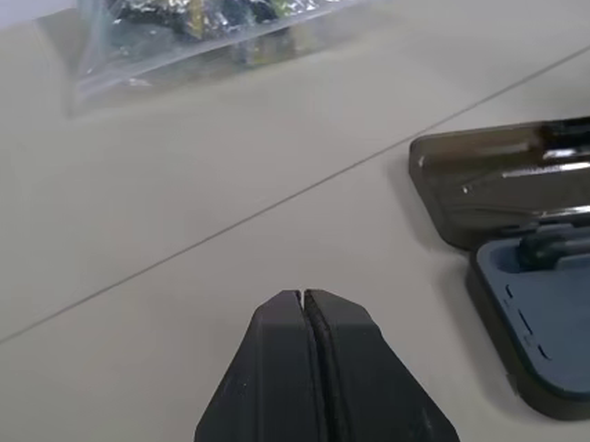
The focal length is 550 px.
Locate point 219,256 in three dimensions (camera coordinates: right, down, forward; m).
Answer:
(-0.035, 0.016, 0.251)

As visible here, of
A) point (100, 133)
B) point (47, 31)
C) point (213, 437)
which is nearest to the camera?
point (213, 437)

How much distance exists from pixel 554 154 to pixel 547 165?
1.1cm

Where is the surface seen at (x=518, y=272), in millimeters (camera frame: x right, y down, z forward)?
(86, 20, 218)

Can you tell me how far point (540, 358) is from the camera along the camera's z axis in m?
0.187

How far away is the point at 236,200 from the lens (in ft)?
0.928

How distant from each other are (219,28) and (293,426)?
1.174 ft

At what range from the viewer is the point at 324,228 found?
0.862 feet

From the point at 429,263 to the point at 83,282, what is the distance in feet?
0.505

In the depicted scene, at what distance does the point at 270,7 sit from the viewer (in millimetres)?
393

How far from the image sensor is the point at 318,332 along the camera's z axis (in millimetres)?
77

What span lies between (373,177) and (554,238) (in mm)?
98

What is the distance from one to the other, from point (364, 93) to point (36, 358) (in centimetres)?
25.3

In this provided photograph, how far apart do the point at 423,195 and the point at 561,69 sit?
0.543ft

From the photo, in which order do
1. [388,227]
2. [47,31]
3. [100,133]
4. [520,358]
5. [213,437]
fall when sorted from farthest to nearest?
1. [47,31]
2. [100,133]
3. [388,227]
4. [520,358]
5. [213,437]

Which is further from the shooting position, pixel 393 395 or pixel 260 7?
pixel 260 7

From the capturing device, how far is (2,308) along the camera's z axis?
23.1 centimetres

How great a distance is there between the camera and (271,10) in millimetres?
393

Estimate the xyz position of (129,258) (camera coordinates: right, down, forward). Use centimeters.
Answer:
(-7.8, 1.8, 25.3)

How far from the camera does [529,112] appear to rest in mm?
332

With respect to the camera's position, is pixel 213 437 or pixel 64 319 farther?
pixel 64 319

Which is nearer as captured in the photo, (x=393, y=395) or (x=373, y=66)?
(x=393, y=395)

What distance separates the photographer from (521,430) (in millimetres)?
181
